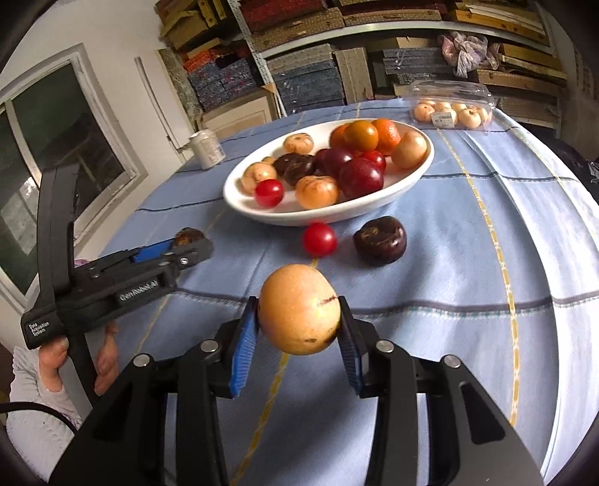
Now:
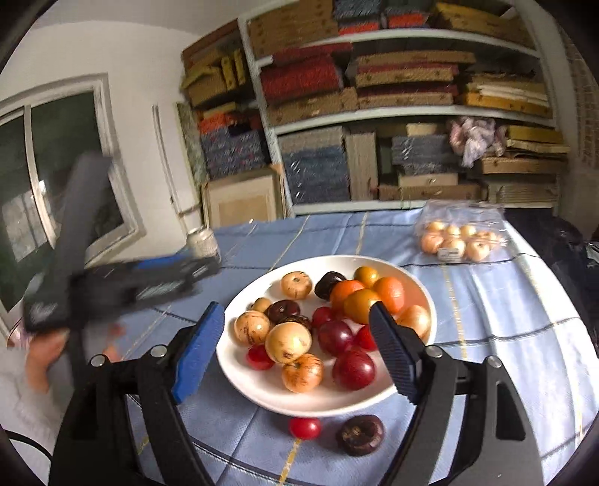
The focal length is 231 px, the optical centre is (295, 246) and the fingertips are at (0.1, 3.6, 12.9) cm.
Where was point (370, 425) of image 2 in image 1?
[388, 222]
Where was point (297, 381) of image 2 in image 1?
[307, 188]
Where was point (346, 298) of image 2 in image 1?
[344, 131]
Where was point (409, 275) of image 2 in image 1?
[404, 123]
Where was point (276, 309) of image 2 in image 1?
[281, 161]
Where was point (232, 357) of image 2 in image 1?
[242, 203]
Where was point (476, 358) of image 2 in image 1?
[483, 187]
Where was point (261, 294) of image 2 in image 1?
[266, 155]
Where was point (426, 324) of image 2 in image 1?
[425, 145]
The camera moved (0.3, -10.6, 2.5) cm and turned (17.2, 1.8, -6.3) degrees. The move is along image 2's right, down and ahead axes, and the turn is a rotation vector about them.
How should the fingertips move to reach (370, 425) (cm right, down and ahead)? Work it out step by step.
In image 1: (388, 222)
Lens distortion: too large to triangulate
Depth by eye ≈ 13.7 cm
Right of the camera ≈ 6.1 cm
Down from the camera ≈ 14.5 cm
Offset = (right, down, depth) - fingertips = (6.1, 14.5, 13.7) - (0.1, 3.6, 12.9) = (6.0, 10.9, 0.8) cm
Between the fingers? no
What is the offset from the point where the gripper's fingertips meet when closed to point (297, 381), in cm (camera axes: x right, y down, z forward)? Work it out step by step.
In image 1: (307, 188)
Lens distortion: too large to triangulate
Depth by eye ≈ 18.4 cm
Right of the camera ≈ 0.2 cm
Down from the camera ≈ 12.3 cm
Offset = (right, down, depth) - fingertips = (0.2, 12.3, 18.4) - (0.1, 3.6, 12.9) = (0.1, 8.7, 5.5) cm
Between the fingers? no
